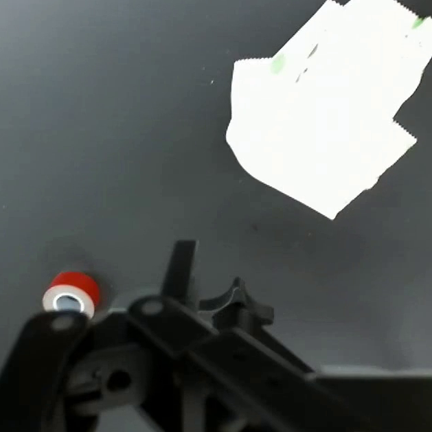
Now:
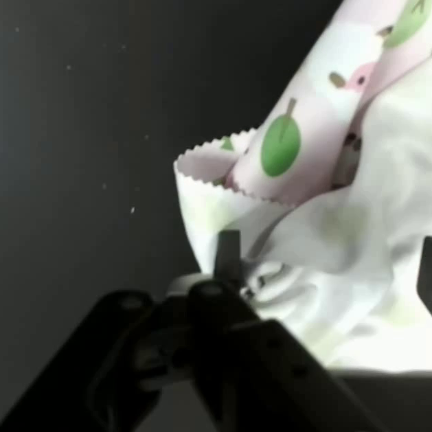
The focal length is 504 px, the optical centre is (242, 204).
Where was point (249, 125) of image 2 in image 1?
[270, 55]
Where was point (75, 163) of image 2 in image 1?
[195, 54]
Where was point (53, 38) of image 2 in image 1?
[204, 2]
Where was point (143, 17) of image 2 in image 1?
[240, 2]
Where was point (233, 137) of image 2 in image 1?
[262, 58]
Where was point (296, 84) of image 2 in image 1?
[292, 40]
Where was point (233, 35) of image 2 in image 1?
[272, 18]
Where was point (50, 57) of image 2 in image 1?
[200, 8]
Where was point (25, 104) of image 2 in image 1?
[184, 25]
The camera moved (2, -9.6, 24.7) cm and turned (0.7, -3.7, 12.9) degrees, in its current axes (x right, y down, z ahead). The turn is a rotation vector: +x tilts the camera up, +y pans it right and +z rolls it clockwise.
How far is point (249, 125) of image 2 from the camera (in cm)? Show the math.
Match in image 1: (270, 55)
Lens distortion: small
Without the rotation = (270, 55) rotated by (-0.7, 3.7, -12.9) degrees = (269, 55)
Parallax in y = 55 - 125 = -70 px
Pixels from centre = 55 - 204 = -149 px
Depth = (focal length · move down - pixels from centre · move ahead) / parallax = (504 · (-9.6) - (-149) · 24.7) / (-70) = (-4838.4 - (-3680.3)) / (-70) = -1158.1 / (-70) = 16.5 cm
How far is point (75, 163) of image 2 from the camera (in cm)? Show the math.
Match in image 1: (195, 54)
Lens distortion: small
Without the rotation = (195, 54) rotated by (-0.7, 3.7, -12.9) degrees = (196, 72)
Parallax in x = 196 - 75 = 121 px
Pixels from centre = 196 - 242 = -46 px
Depth = (focal length · move right - pixels from centre · move ahead) / parallax = (504 · 2 - (-46) · 24.7) / 121 = (1008 - (-1136.2)) / 121 = 2144.2 / 121 = 17.7 cm
